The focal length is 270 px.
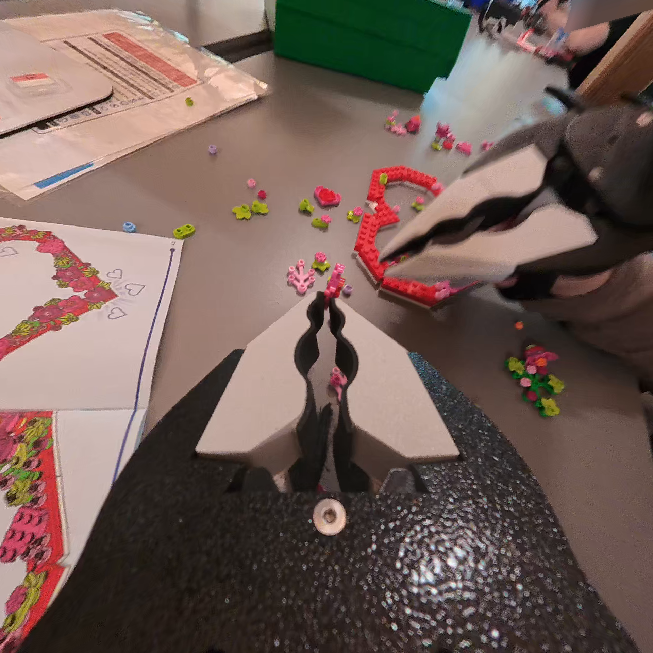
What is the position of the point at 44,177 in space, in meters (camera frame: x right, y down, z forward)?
(-0.206, -0.109, 0.200)

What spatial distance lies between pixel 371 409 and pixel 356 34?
539mm

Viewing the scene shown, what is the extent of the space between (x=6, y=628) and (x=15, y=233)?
201 mm

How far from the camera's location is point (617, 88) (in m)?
1.119

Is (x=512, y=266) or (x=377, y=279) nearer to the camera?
(x=512, y=266)

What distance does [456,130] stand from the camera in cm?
44.1

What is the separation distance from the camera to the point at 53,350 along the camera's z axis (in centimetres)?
14.5

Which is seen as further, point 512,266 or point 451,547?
point 512,266

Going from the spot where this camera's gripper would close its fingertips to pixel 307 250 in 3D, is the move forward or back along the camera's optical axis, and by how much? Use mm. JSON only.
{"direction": "forward", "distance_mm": 83}

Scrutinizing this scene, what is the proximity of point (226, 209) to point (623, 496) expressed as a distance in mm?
377

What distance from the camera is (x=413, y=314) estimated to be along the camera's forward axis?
9.12 inches

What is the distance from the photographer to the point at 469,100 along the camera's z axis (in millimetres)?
532

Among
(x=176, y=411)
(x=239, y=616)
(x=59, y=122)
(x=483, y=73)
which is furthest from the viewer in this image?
(x=483, y=73)

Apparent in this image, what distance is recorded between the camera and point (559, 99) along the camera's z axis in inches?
29.55

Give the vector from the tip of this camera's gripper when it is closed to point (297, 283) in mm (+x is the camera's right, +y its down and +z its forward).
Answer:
(-22, -18, 59)

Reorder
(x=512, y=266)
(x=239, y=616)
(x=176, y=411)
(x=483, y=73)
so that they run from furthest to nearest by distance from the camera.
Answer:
1. (x=483, y=73)
2. (x=512, y=266)
3. (x=176, y=411)
4. (x=239, y=616)

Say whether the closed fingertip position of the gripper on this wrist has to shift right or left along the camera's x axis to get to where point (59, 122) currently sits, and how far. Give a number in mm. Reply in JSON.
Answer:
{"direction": "left", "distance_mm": 222}

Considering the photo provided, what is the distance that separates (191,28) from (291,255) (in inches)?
15.96

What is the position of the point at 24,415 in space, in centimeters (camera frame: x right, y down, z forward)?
(-14.5, 4.3, 13.2)

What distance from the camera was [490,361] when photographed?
22.9 cm

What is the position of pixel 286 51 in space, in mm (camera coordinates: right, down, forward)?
(-57, -398, 396)

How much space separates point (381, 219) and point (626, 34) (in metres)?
1.735

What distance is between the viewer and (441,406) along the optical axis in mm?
76

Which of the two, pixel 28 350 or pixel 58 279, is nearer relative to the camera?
pixel 28 350

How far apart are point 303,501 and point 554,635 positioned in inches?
1.56

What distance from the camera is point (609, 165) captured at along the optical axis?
0.140 m

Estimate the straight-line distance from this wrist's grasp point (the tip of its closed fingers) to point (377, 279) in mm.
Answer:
94
